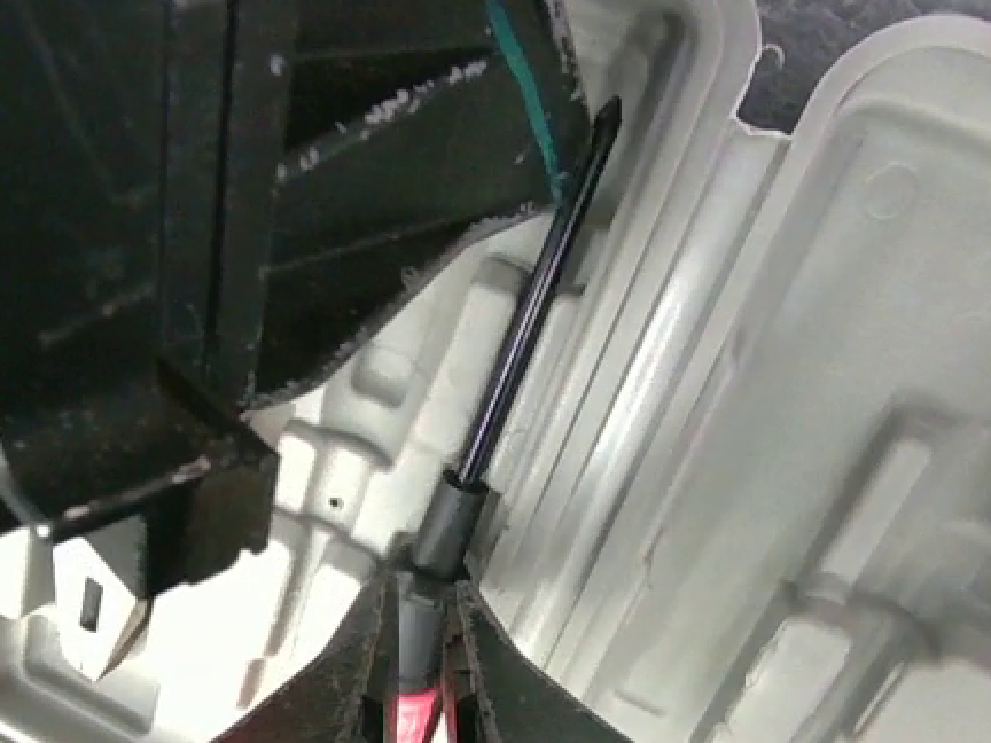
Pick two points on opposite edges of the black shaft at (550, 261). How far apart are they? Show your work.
Physical span ~ 6.5 cm
Opposite edges: (465, 486), (612, 100)
Apparent span = sqrt((612 - 465)**2 + (486 - 100)**2) = 413 px
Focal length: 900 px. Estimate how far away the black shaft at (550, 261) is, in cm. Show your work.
Distance from the camera = focal length * physical span / apparent span = 900 * 6.5 / 413 = 14.2 cm
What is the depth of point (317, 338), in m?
0.092
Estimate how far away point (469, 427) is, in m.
0.156
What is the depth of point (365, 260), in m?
0.102
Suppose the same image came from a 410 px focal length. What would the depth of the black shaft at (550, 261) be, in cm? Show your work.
Distance from the camera = focal length * physical span / apparent span = 410 * 6.5 / 413 = 6.5 cm
